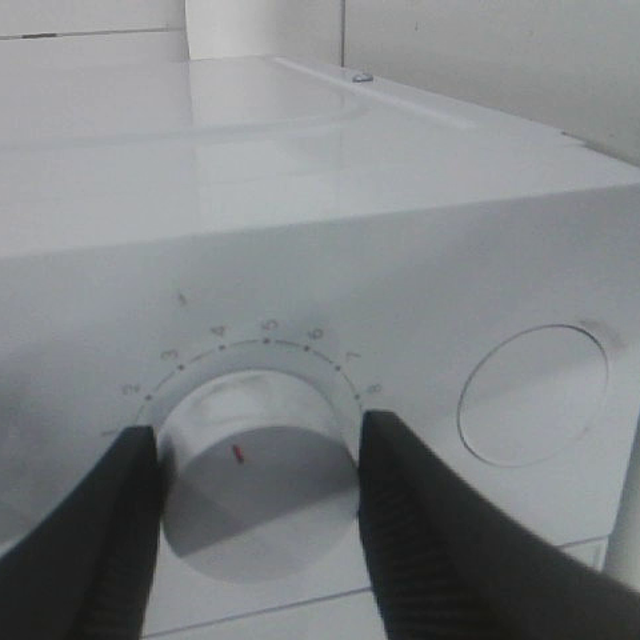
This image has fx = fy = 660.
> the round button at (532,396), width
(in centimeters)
4 cm
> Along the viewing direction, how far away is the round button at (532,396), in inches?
6 in
